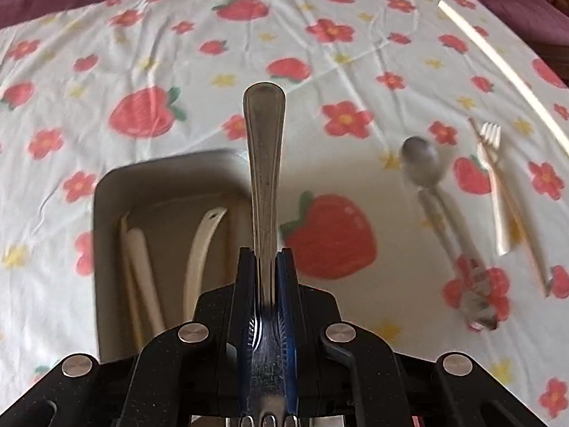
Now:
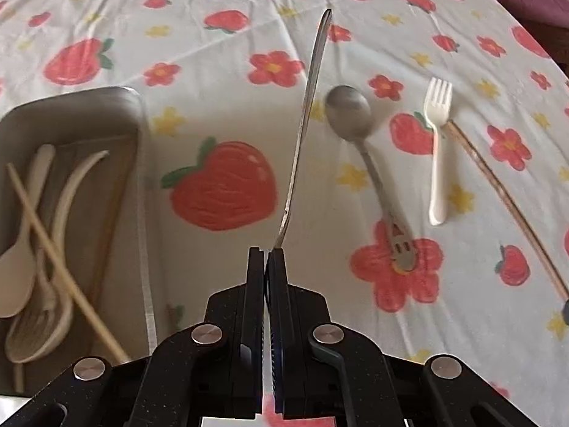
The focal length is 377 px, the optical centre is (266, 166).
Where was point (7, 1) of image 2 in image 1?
[42, 41]
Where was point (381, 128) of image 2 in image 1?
[447, 173]
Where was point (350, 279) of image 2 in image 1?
[445, 309]
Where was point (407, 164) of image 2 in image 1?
[473, 204]
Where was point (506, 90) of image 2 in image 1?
[537, 125]
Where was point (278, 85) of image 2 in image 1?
[354, 137]
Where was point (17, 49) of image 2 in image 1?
[70, 96]
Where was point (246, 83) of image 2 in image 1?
[324, 136]
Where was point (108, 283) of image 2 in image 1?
hidden
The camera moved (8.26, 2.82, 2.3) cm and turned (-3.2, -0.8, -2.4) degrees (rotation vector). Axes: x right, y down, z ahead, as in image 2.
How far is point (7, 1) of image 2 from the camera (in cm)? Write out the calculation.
Same point in image 1: (42, 41)
Lens distortion: too large to triangulate
Depth ≈ 45.3 cm
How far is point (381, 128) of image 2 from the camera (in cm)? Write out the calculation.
Same point in image 1: (447, 173)
Lens distortion: too large to triangulate
Depth ≈ 31.6 cm
